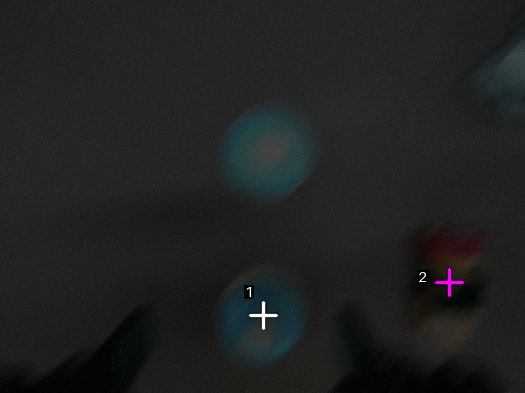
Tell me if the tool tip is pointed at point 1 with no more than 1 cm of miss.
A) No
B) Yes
A
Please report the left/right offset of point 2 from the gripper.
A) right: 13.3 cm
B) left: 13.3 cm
A
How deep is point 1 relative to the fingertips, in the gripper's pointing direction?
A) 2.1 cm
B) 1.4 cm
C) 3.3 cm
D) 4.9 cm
C
